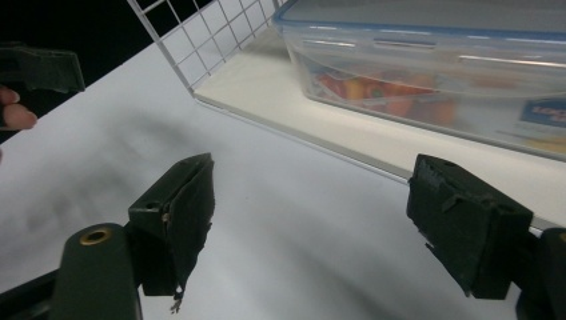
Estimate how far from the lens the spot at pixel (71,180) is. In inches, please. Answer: The camera is 11.2 inches from the spot at pixel (71,180).
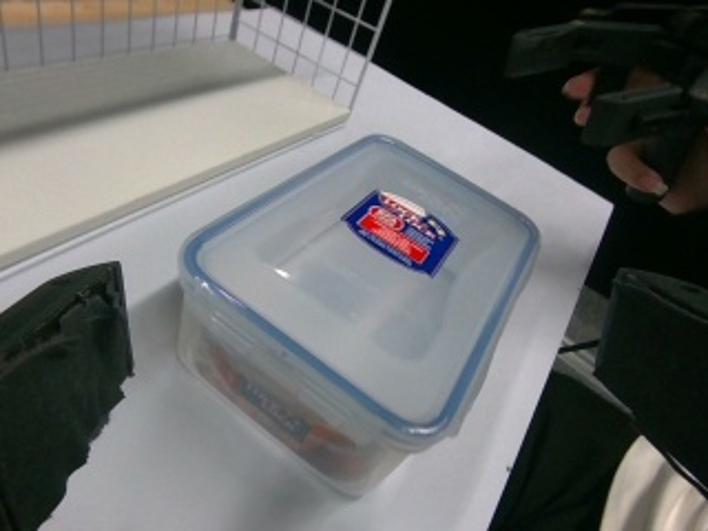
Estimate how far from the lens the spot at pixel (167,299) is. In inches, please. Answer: The camera is 9.6 inches from the spot at pixel (167,299).
